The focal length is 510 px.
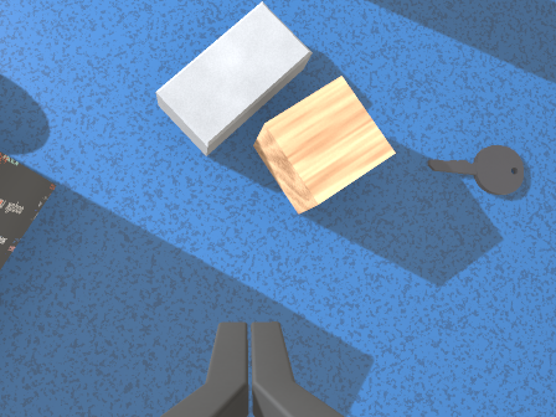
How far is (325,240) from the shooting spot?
0.277m

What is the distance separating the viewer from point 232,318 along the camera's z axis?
265 mm

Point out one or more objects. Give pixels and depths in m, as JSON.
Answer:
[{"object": "cube", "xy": [322, 145], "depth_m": 0.236}, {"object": "block", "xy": [233, 78], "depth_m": 0.253}, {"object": "key", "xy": [488, 169], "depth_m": 0.293}]

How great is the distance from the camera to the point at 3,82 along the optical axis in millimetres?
258

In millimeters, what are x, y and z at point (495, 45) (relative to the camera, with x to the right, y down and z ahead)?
(127, -96, 307)

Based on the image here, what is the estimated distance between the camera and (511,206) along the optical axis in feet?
0.974

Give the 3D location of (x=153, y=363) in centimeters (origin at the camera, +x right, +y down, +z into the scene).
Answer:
(-6.2, 7.7, 25.6)

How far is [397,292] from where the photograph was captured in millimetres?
280

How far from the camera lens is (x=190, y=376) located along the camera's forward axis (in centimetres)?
25.8

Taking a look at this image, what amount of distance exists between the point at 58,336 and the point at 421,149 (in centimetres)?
21.5

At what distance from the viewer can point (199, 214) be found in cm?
26.8

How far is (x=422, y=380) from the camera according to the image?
277 millimetres
